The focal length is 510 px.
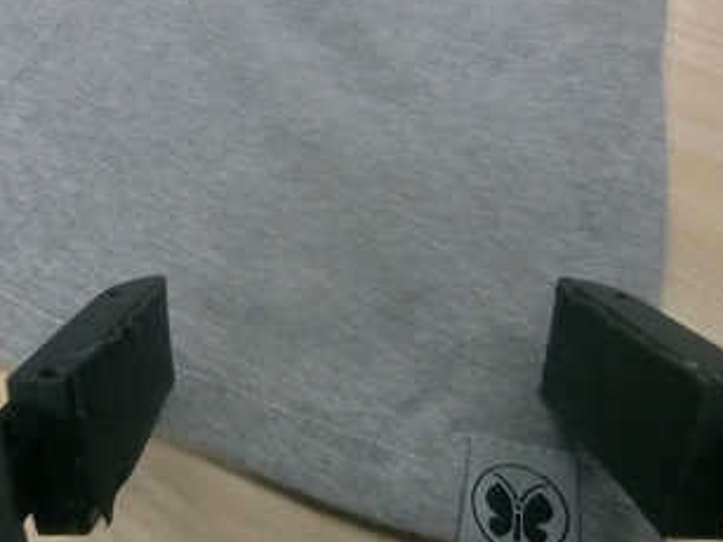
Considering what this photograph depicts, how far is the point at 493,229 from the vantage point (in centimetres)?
13.6

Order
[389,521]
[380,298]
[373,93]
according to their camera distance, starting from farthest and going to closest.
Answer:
1. [373,93]
2. [380,298]
3. [389,521]

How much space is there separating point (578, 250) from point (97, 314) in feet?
0.367

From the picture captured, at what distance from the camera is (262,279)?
128mm

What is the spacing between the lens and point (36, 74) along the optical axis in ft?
0.507

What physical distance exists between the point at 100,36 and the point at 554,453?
0.180 meters

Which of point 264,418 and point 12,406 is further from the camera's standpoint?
point 264,418

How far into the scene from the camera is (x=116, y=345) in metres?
0.069

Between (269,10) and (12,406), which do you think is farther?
(269,10)

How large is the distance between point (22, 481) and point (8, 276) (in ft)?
0.290

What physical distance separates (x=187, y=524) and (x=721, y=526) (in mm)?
91

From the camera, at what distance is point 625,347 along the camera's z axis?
77mm

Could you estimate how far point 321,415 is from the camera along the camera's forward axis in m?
0.114

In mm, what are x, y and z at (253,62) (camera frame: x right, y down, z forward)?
(-34, -66, 158)

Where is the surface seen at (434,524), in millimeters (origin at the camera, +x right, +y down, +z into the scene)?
(15, 52, 106)

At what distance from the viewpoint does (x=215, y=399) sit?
0.114 metres

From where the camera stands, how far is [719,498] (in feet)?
0.225

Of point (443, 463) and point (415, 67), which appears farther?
point (415, 67)

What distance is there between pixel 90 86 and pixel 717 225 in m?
0.183

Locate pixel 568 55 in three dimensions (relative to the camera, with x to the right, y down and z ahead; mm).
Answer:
(63, -66, 162)

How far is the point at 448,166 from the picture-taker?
144 millimetres

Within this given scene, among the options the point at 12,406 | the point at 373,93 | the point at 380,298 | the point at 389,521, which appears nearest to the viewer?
the point at 12,406

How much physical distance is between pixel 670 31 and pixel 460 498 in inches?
6.17
